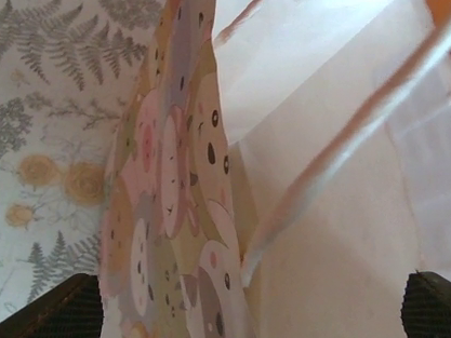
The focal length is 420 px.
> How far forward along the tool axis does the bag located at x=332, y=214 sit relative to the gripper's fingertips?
6 inches
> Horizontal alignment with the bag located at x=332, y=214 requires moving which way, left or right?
right
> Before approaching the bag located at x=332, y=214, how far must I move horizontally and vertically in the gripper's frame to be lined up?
2 inches right, then 3 inches down
